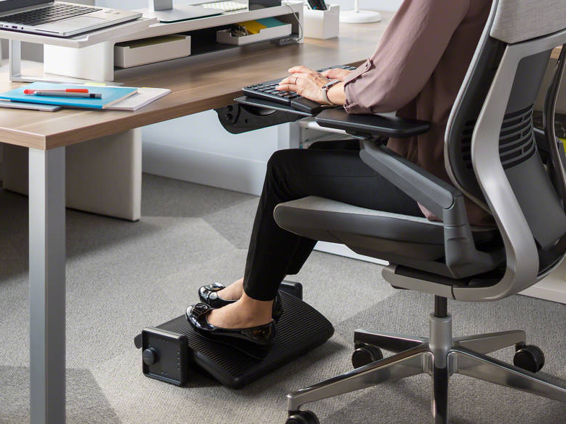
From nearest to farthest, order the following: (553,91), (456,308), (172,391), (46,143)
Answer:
(46,143), (553,91), (172,391), (456,308)

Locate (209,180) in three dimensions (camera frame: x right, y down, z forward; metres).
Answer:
(-0.31, -0.13, 3.81)

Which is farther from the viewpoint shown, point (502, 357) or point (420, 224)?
point (502, 357)

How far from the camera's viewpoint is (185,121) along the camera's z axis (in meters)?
3.88

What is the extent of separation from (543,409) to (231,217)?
1620 mm

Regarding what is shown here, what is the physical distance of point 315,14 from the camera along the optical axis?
2.59m

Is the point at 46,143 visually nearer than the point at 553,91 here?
Yes

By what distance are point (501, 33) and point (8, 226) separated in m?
2.29

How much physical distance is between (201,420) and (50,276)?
0.59 meters

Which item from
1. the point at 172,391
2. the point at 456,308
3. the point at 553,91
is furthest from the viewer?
the point at 456,308

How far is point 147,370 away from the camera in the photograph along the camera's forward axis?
2254 mm

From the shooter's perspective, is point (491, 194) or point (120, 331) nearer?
point (491, 194)

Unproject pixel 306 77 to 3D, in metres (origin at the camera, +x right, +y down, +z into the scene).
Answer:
(0.05, -0.27, 1.85)

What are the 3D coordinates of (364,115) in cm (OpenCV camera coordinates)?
(15, -18, 169)

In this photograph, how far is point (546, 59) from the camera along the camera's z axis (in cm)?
168

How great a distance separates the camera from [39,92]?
5.83ft

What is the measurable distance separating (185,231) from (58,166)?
1.70 m

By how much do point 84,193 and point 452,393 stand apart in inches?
71.5

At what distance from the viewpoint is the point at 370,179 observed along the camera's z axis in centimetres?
179

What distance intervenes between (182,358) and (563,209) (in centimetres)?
95

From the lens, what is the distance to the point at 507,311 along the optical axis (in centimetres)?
260

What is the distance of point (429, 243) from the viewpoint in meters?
1.67

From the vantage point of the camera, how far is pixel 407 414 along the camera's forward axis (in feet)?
6.78
